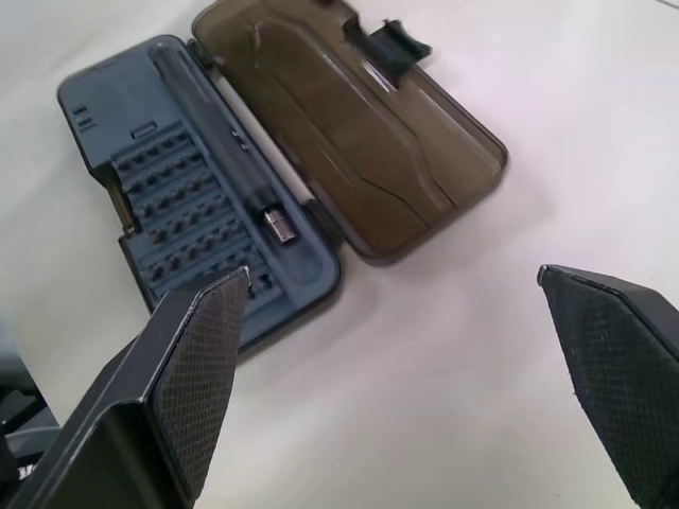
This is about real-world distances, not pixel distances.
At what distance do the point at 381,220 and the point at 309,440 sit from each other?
0.339ft

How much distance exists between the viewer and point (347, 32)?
0.262 metres

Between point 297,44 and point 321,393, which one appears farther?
point 297,44

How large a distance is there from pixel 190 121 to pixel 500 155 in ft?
0.544

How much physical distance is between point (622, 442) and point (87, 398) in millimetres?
87

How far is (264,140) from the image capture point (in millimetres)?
235

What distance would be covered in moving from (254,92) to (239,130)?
1.60 inches

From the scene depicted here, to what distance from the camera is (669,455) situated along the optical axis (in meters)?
0.061

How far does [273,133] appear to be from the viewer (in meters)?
0.236

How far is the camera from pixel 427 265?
19.2cm

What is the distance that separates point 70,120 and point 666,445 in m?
0.285

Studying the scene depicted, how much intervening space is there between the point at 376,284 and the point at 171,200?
0.110 metres

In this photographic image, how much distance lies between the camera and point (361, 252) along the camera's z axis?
198 mm

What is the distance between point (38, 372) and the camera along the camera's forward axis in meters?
0.189

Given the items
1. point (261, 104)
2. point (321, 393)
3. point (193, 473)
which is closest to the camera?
point (193, 473)

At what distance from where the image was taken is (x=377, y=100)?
233 mm

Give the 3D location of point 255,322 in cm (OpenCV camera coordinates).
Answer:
(-3.3, 2.9, 17.8)

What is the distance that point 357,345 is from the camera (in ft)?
0.592

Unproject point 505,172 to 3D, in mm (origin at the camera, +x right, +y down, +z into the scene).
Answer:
(87, -42, 212)

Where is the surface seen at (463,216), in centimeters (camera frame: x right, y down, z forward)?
(6.2, -1.8, 20.1)

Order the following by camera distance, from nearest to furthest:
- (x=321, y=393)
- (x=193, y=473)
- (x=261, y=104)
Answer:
(x=193, y=473) → (x=321, y=393) → (x=261, y=104)

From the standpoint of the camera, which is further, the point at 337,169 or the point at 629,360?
the point at 337,169

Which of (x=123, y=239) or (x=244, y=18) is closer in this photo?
(x=123, y=239)
